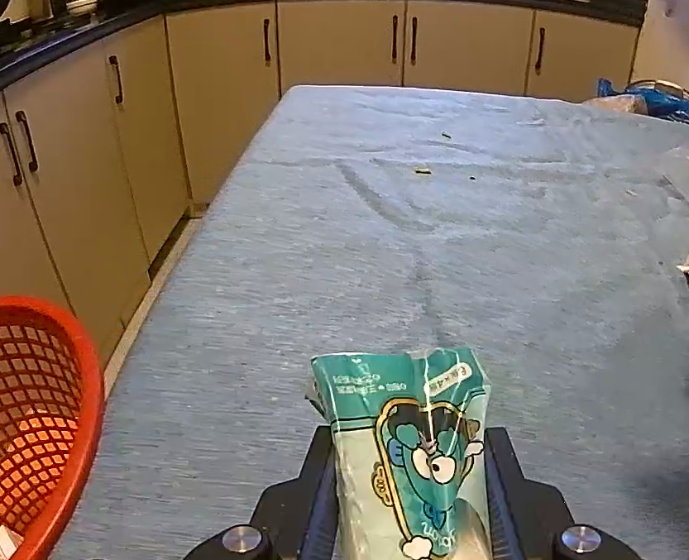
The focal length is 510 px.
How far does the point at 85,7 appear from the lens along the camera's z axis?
50.32 inches

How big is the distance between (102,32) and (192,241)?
104.9 cm

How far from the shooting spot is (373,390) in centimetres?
11.2

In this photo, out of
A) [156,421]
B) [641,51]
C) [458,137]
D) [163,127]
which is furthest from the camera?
[163,127]

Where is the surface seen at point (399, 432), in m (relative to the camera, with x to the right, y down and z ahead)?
(0.012, 0.033, 0.106)

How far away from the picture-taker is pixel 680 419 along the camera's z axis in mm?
185

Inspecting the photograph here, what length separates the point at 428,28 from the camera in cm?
129.7

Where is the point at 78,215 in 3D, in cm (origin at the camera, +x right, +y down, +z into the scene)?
(-61.4, -15.2, 104.5)

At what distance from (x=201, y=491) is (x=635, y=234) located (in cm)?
31.1

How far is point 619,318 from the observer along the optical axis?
0.792 ft

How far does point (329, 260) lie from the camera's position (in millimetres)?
286

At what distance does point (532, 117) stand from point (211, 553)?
52.4 cm

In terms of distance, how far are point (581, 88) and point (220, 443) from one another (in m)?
1.511

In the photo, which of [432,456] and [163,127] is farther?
[163,127]

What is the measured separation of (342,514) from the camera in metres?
0.099

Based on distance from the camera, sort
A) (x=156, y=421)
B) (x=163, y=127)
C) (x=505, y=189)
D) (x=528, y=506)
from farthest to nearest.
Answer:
(x=163, y=127) > (x=505, y=189) > (x=156, y=421) > (x=528, y=506)

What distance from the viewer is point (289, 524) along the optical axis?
3.25 inches

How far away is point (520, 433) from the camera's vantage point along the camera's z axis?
18.8 centimetres

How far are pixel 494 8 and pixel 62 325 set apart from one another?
1.387 metres

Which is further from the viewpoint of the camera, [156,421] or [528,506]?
[156,421]

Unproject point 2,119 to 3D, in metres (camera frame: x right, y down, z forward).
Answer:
(-0.635, -0.297, 0.744)

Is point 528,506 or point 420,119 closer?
point 528,506

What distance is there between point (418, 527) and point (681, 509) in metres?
0.134
